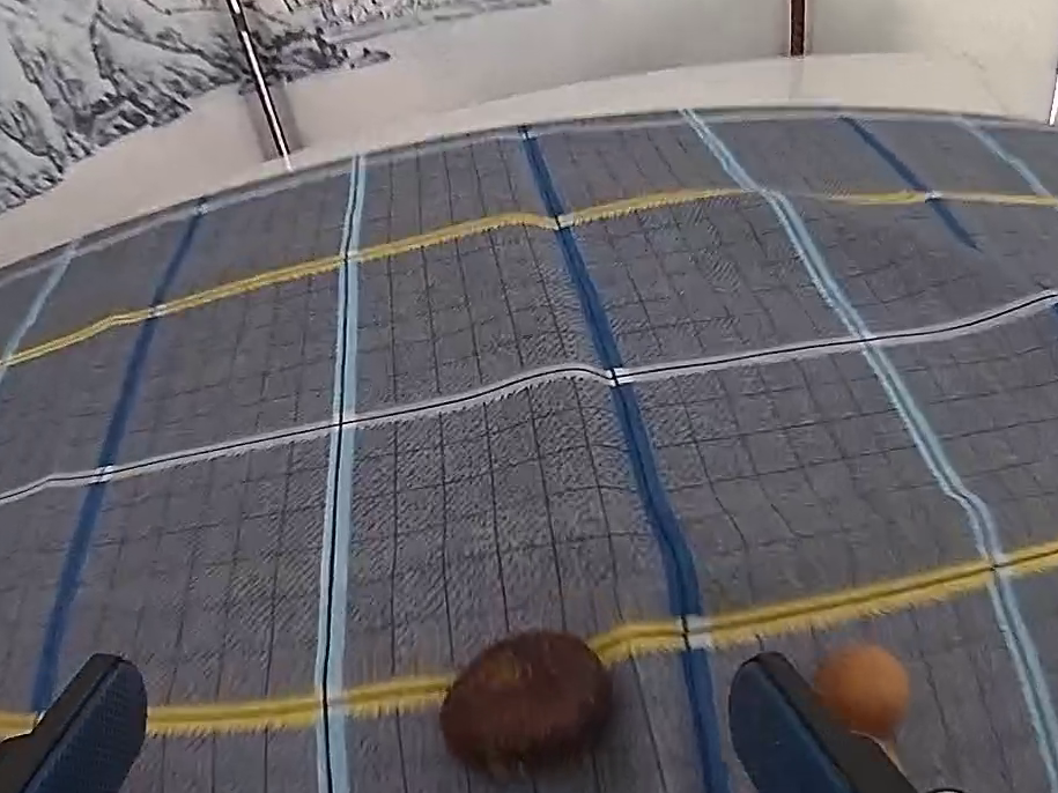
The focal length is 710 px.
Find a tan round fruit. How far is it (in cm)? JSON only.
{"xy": [860, 686], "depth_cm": 14.1}
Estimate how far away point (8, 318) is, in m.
0.384
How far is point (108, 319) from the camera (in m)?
0.348
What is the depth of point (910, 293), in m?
0.249
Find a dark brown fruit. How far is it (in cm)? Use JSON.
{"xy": [525, 702], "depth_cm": 15.3}
